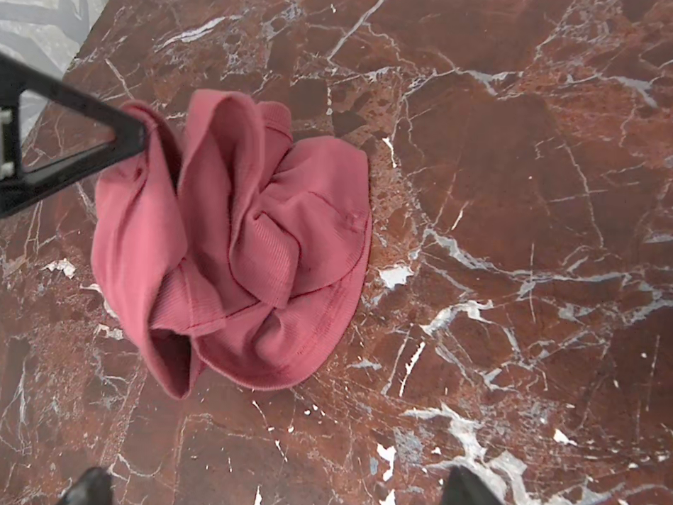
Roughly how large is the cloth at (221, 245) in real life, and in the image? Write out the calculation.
Actual span ≈ 17.6 cm
Endpoints: (95, 237), (367, 256)
Apparent span = √((367 − 95)² + (256 − 237)²) = 273 px
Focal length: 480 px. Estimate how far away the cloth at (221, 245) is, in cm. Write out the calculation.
Depth = focal length × actual span / apparent span = 480 × 17.6 / 273 = 30.9 cm
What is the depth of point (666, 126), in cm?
27.1
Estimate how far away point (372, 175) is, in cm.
35.4
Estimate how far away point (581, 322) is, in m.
0.253
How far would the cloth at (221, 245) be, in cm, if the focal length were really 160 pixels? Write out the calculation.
Depth = focal length × actual span / apparent span = 160 × 17.6 / 273 = 10.3 cm
